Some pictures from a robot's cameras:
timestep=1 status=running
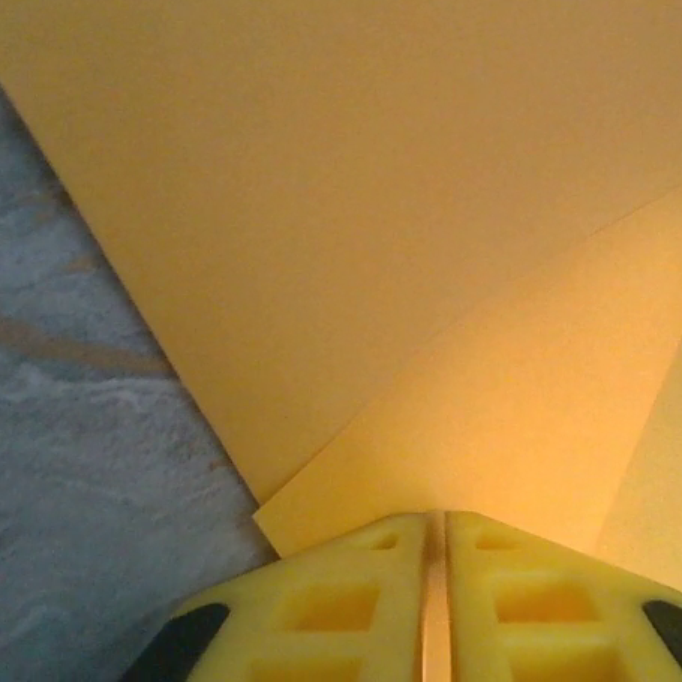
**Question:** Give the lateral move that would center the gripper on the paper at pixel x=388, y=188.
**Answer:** left: 0.2 in

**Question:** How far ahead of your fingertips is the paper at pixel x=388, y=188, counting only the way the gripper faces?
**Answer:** 0.2 in

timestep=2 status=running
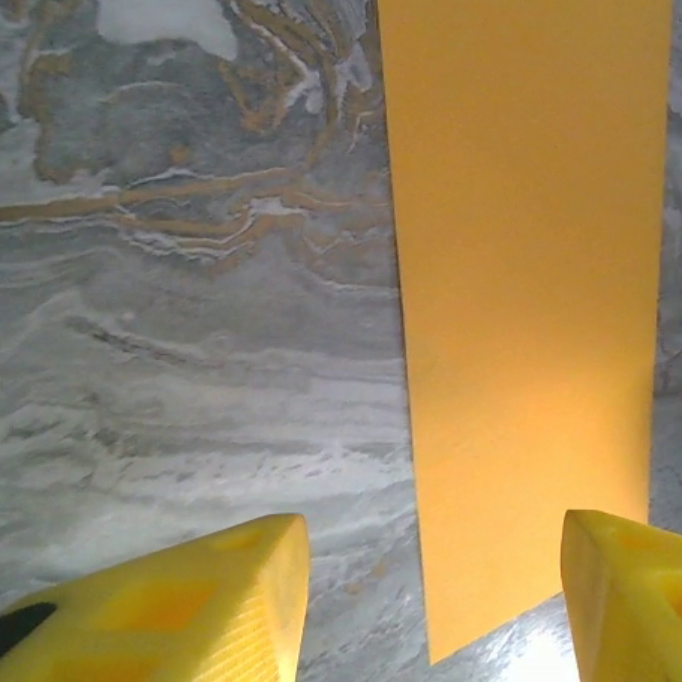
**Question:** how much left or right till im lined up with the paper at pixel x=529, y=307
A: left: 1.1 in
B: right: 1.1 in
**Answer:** B

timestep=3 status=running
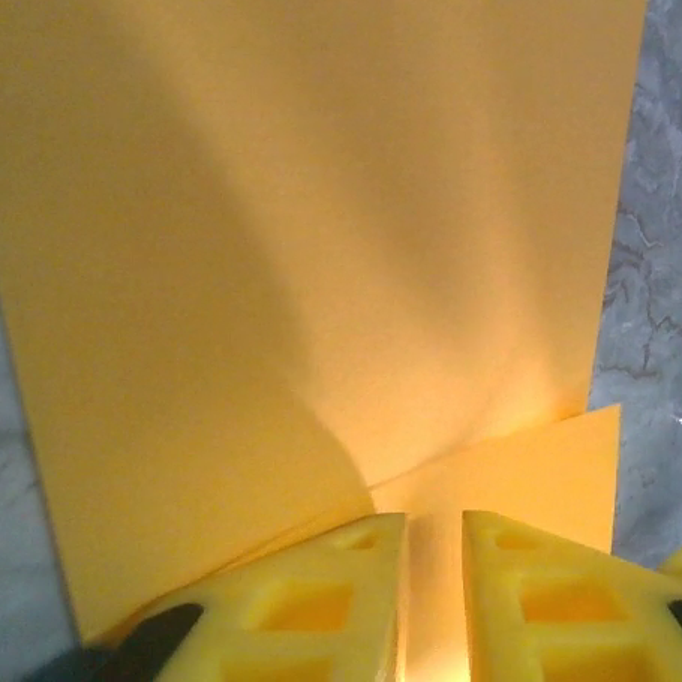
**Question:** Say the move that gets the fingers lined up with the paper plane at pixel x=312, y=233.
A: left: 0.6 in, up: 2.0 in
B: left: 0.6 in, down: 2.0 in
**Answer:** A

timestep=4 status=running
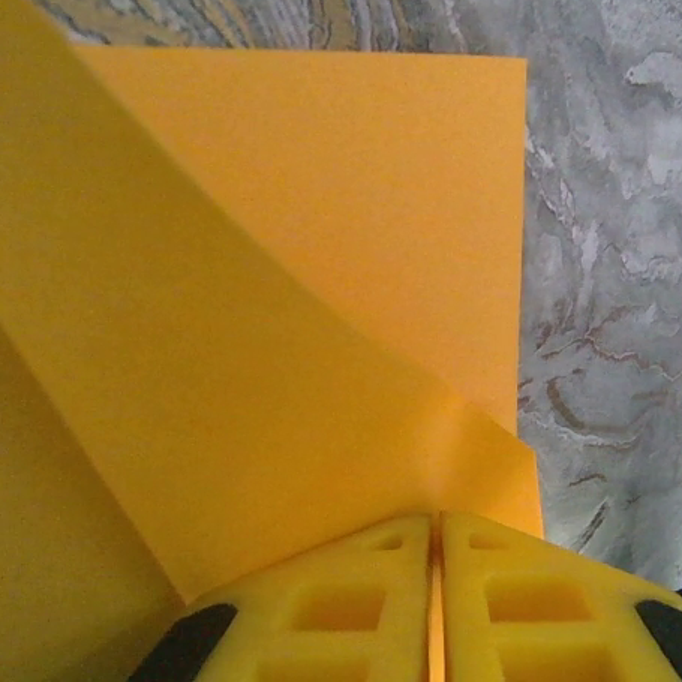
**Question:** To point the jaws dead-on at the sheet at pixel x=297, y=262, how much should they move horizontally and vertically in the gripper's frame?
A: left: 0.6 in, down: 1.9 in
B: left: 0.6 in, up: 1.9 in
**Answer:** B

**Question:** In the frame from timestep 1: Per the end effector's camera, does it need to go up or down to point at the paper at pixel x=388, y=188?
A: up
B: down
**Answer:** A

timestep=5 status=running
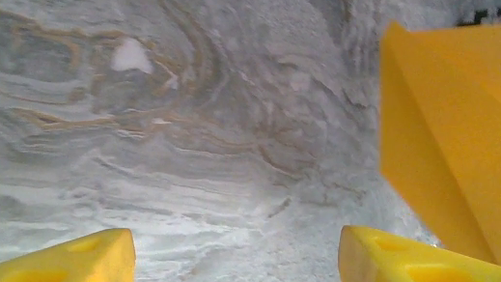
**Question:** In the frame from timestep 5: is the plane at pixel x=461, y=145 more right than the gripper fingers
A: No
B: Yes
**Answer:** B

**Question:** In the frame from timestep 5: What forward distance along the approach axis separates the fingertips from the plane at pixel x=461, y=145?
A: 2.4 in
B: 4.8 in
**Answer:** B

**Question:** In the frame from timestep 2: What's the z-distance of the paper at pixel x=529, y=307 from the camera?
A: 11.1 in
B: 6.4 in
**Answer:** B

